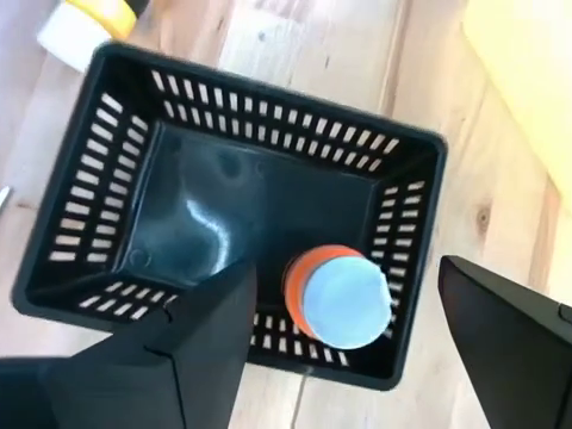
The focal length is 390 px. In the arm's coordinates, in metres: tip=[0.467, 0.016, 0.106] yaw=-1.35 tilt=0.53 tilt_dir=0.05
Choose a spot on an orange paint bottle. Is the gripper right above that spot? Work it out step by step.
Orange paint bottle: pixel (339, 298)
Where the gripper would land: (355, 278)
Error right in the image ≈ -0.004 m
Error up in the image ≈ -0.006 m
Image right, in the arm's axes = (cos(yaw), sin(yaw)) = (cos(-1.35), sin(-1.35)) = (0.219, -0.976)
Image up, in the arm's axes = (-sin(yaw), cos(yaw)) = (0.976, 0.219)
Move = error right · image right + error up · image up = -0.004 · (0.219, -0.976) + (-0.006) · (0.976, 0.219) = (-0.007, 0.003) m
New position = tip + move = (0.467, 0.016) + (-0.007, 0.003) = (0.460, 0.019) m
Length of the move = √((-0.007)² + 0.003²) = 0.008 m
Lined up (within 0.02 m)? 0.008 < 0.02, so yes
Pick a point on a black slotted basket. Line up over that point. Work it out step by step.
Black slotted basket: pixel (119, 155)
Where the gripper would land: (355, 278)
Error right in the image ≈ -0.099 m
Error up in the image ≈ 0.056 m
Image right, in the arm's axes = (cos(yaw), sin(yaw)) = (cos(-1.35), sin(-1.35)) = (0.219, -0.976)
Image up, in the arm's axes = (-sin(yaw), cos(yaw)) = (0.976, 0.219)
Move = error right · image right + error up · image up = -0.099 · (0.219, -0.976) + 0.056 · (0.976, 0.219) = (0.033, 0.109) m
New position = tip + move = (0.467, 0.016) + (0.033, 0.109) = (0.500, 0.125) m
Length of the move = √(0.033² + 0.109²) = 0.114 m
Lined up before the move (within 0.02 m)? 0.114 ≥ 0.02, so no
